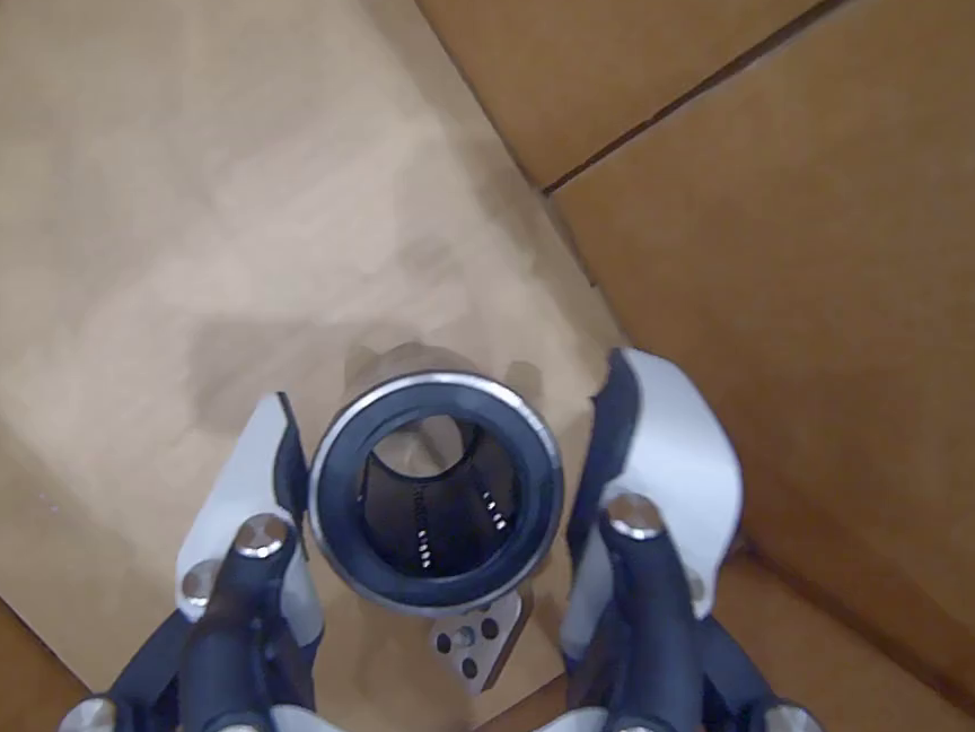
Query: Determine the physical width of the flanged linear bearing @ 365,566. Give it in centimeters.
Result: 4.9
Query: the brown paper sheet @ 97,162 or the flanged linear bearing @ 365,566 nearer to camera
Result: flanged linear bearing
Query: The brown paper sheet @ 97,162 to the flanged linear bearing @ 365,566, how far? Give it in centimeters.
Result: 13.6
